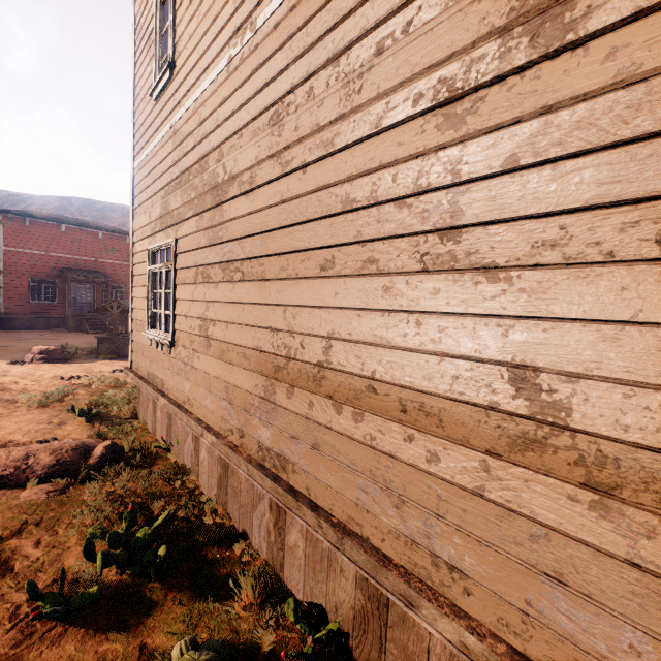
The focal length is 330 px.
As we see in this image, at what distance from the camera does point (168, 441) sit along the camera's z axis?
5.23 metres

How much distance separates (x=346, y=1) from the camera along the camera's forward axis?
7.19 ft

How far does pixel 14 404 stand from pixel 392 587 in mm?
9177

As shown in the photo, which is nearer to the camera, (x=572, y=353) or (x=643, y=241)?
(x=643, y=241)

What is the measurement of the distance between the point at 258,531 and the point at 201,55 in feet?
17.8

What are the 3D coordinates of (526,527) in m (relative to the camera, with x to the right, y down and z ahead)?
(0.85, 0.85, 1.43)

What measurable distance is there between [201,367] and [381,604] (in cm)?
299

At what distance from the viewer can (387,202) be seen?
6.44 ft

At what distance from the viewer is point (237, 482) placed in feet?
11.9

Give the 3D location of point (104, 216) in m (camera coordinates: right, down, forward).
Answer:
(-43.87, -22.19, 64.25)

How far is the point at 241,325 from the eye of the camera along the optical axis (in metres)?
3.32

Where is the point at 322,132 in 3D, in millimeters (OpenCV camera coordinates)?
(-56, -1431, 2391)

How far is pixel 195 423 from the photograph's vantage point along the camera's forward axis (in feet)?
12.9

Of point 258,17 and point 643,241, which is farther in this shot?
point 258,17

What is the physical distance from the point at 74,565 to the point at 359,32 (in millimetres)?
4831

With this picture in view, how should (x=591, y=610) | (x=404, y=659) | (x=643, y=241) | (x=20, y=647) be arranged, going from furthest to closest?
(x=20, y=647)
(x=404, y=659)
(x=591, y=610)
(x=643, y=241)

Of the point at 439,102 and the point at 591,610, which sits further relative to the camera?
the point at 439,102

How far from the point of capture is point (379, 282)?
202cm

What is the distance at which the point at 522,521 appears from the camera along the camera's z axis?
1445 millimetres

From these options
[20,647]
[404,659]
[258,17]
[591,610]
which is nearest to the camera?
[591,610]

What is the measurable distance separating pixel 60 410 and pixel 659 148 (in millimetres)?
9389

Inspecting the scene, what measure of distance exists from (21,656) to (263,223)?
3.60 m

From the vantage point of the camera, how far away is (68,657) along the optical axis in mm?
2260
